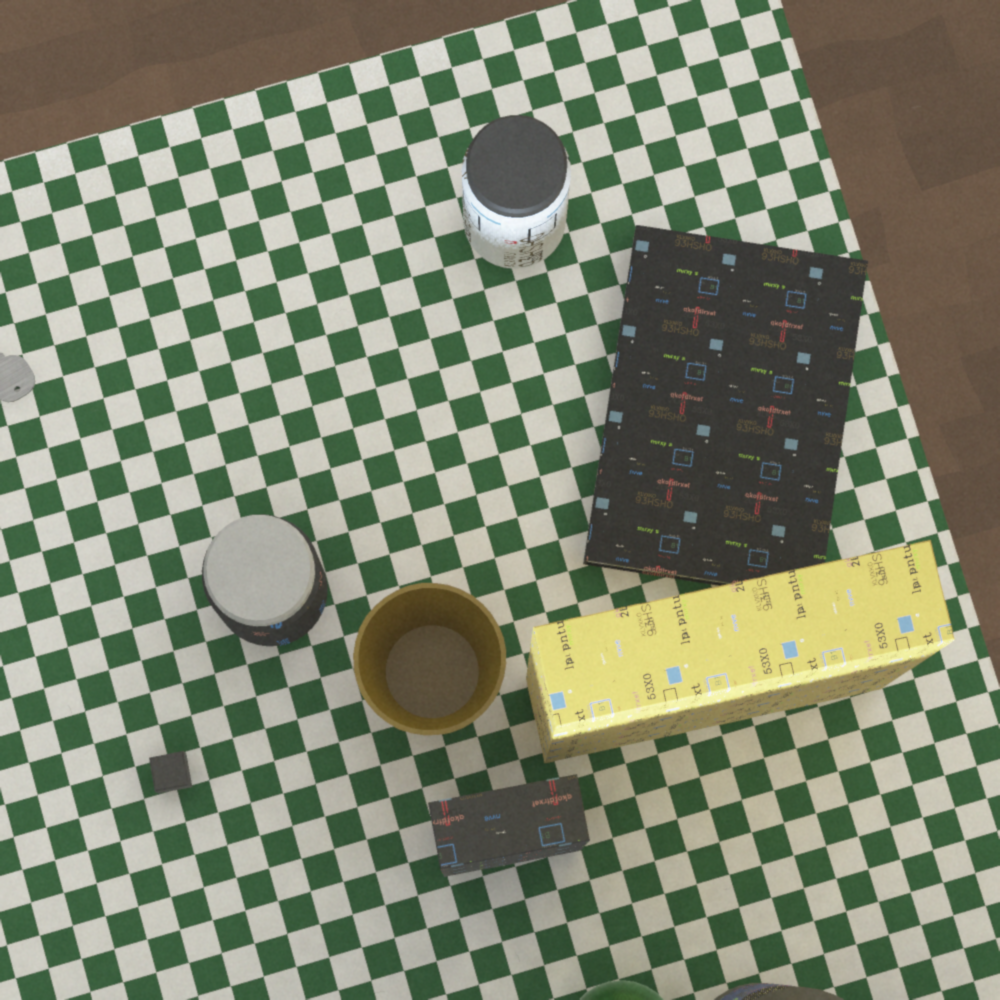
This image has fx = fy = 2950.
Question: Between the spot at x=983, y=473 and the jar at pixel x=515, y=191, which is further from where the shot was taken?
Answer: the spot at x=983, y=473

Question: Depth to the spot at x=546, y=529, please.
Answer: around 1.81 m

Question: For this image, is the box at pixel x=509, y=825 less than 3.4 m away from the camera? Reply YES or NO.
Answer: YES

Question: quick q: the book at pixel x=725, y=409 under 0.79 m from the cam? Reply YES or NO.
Answer: NO

Question: Does the gap between the lens and the spot at x=129, y=845 exceed 0.85 m? Reply YES or NO.
Answer: YES

